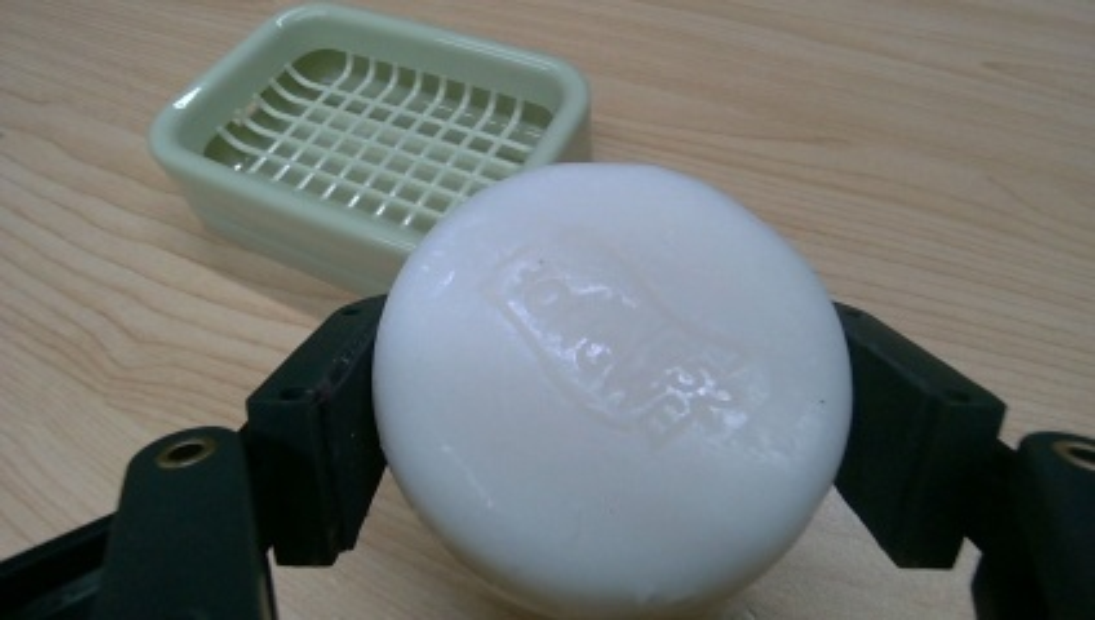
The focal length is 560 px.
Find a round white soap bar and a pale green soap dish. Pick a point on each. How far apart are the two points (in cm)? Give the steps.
Round white soap bar: pixel (613, 378), depth ≈ 6.9 cm
Pale green soap dish: pixel (368, 112), depth ≈ 19.1 cm
Offset across the image ≈ 10.3 cm
Depth offset = 19.1 − 6.9 = 12.2 cm
Straight-line distance = √(offset across the image² + depth offset²) = √(10.3² + 12.2²) = 16.0 cm
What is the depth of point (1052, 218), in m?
0.175
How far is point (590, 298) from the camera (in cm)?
7.3
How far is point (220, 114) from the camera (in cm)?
18.1
